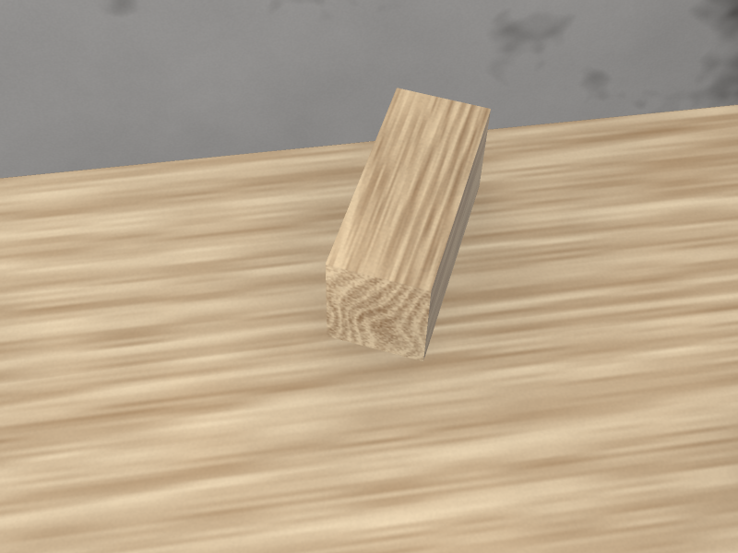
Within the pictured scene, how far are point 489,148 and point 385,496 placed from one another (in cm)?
10.6

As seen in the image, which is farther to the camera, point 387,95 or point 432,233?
point 387,95

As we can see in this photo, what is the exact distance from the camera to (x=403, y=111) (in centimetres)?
26.9

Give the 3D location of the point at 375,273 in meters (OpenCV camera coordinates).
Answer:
(0.001, -0.001, 0.241)

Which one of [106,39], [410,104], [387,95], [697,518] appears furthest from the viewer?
[387,95]

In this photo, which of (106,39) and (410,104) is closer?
(410,104)

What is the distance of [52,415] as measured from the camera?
251 millimetres

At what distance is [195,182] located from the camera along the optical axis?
0.960 ft

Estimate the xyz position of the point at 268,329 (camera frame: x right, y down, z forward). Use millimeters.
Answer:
(-24, 13, 266)

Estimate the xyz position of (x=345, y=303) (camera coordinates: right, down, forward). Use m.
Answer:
(-0.005, 0.006, 0.252)

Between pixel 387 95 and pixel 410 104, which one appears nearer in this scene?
pixel 410 104

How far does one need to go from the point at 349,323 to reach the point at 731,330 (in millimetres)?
92

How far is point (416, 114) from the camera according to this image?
10.59 inches

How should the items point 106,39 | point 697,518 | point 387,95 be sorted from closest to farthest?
point 697,518
point 106,39
point 387,95

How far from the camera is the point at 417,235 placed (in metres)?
0.247

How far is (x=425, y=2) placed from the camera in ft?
1.094

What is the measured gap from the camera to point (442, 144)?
0.263 m

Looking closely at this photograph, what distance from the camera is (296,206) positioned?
28.8 centimetres

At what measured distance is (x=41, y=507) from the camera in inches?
9.37

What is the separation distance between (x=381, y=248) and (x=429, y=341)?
31 millimetres

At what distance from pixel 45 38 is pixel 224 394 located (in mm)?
132

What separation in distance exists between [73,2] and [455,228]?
13.5 centimetres

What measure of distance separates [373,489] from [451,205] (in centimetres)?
6.5
